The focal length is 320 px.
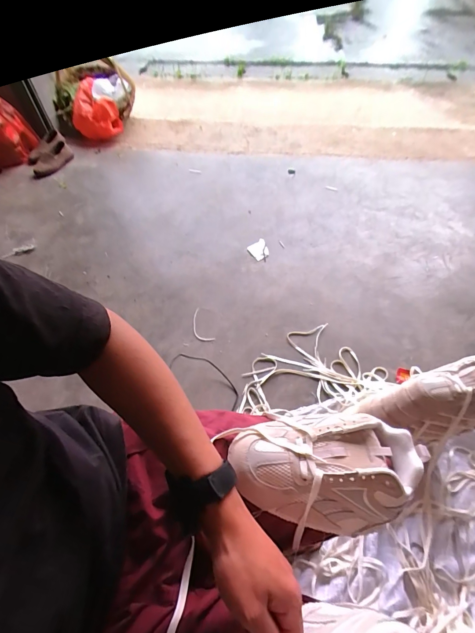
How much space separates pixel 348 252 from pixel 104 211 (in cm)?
102.5

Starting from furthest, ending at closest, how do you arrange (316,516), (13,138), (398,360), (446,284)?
1. (13,138)
2. (446,284)
3. (398,360)
4. (316,516)

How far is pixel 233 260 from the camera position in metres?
1.27

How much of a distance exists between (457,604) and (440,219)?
4.221 ft

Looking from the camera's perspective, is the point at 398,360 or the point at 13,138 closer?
the point at 398,360

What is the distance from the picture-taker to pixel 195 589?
387mm

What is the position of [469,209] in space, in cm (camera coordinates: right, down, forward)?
(98.1, -45.3, 135.4)

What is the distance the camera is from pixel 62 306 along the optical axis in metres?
0.29

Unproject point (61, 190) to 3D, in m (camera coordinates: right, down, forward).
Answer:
(-0.740, -0.529, 1.349)

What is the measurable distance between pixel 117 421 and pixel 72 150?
144.8cm

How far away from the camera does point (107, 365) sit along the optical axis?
0.32 metres

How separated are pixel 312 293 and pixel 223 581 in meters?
1.00

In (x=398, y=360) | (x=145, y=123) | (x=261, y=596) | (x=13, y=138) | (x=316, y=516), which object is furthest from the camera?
(x=145, y=123)

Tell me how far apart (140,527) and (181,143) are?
1660 mm

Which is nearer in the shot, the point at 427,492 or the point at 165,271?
the point at 427,492

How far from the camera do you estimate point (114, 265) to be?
1.24 m

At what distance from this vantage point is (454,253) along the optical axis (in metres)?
1.25

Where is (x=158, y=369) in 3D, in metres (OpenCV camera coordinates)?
(-0.083, 0.056, 0.335)

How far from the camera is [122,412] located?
13.44 inches

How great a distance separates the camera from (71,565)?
0.996 feet

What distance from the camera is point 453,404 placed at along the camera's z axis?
2.324ft

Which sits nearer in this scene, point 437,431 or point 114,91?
point 437,431

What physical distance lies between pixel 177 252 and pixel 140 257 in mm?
144
